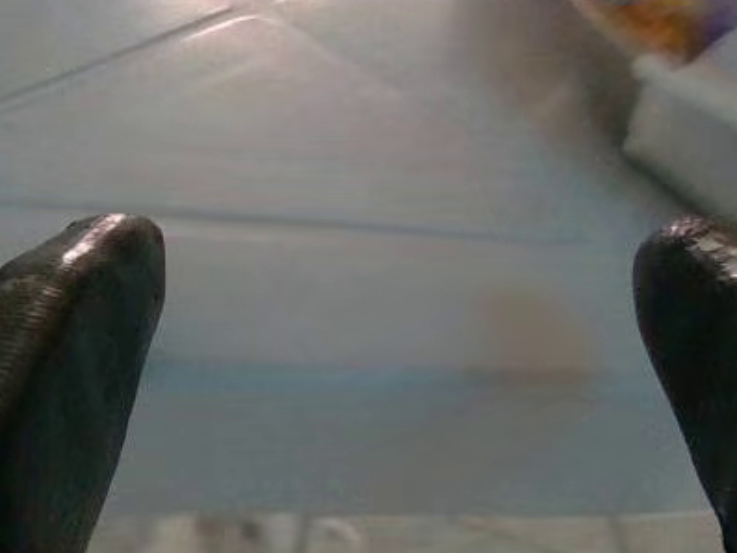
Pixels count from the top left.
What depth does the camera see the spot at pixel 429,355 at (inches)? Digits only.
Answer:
4.8
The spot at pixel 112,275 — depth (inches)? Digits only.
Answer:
3.2
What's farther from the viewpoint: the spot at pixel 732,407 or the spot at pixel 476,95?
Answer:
spot at pixel 476,95
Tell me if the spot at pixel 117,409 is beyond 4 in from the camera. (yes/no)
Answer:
No
